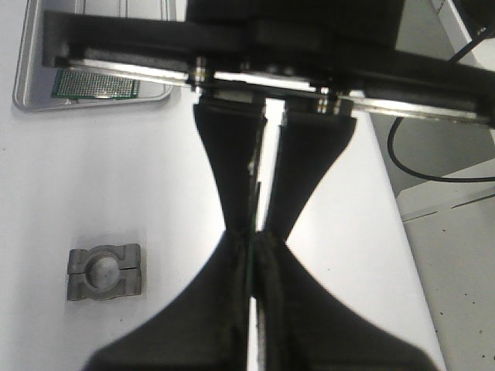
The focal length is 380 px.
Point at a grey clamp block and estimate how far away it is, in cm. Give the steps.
Pixel: (104, 272)
Endpoints: (68, 273), (140, 271)
Size in the image = sqrt((140 - 68)^2 + (273 - 271)^2) = 72 px
Real size ≈ 5.3 cm
Distance = focal length * real size / size in the image = 380 * 5.3 / 72 = 28.0 cm
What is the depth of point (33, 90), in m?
0.361
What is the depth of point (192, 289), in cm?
8.5
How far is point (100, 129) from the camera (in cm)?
35.0
